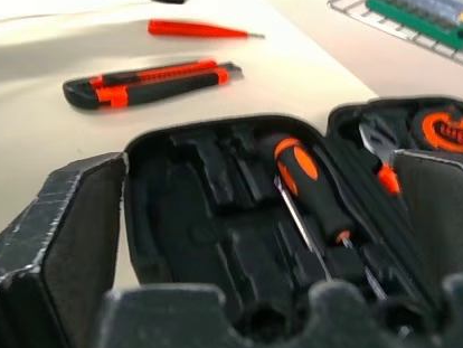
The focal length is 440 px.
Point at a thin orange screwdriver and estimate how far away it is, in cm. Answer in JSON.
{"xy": [177, 28], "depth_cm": 42.3}
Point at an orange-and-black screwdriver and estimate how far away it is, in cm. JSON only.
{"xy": [304, 178], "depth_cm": 26.6}
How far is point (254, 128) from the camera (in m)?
0.299
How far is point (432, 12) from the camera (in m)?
0.481
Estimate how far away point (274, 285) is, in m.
0.213
